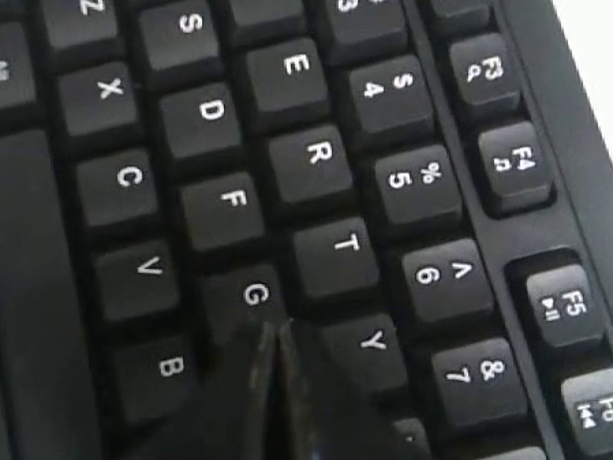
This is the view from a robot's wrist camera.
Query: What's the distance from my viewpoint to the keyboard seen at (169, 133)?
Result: 13.3 centimetres.
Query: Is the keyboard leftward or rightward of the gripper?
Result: Left.
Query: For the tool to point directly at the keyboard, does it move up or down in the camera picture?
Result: Up.
